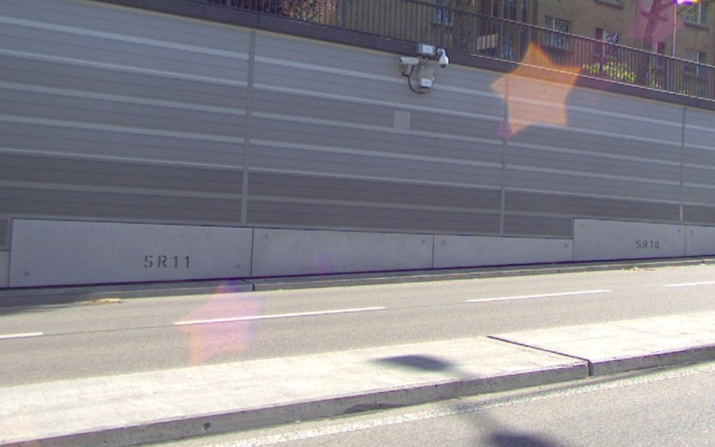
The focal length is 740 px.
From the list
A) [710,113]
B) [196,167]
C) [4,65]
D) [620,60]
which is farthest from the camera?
[620,60]

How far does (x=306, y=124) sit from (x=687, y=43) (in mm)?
32294

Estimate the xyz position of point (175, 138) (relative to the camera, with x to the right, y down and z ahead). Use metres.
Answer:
(-3.22, -1.47, 13.44)

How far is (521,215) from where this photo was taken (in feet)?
55.4

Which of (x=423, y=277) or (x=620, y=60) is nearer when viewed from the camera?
(x=423, y=277)

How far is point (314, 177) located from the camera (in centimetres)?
1463

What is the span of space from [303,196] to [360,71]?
8.96ft

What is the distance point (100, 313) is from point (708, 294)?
8691 millimetres

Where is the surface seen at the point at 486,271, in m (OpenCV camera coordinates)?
(2.77, 0.97, 15.73)

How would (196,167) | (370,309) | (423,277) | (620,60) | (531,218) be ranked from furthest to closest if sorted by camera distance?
(620,60) → (531,218) → (423,277) → (196,167) → (370,309)

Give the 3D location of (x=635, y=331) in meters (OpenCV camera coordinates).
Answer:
(2.63, 0.98, 6.82)

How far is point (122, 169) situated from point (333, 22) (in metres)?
5.00

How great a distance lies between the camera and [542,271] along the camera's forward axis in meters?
15.6

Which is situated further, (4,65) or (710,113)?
(710,113)

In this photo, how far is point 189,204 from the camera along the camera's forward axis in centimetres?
1360

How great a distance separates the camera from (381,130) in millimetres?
15296

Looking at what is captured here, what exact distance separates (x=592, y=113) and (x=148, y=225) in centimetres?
1086

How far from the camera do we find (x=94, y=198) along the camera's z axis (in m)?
12.9

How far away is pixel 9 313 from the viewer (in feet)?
33.6

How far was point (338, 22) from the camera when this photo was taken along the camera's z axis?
1495cm

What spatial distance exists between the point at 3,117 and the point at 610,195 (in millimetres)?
13503

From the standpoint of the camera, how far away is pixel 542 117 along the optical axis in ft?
56.5

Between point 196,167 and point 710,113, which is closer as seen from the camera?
point 196,167
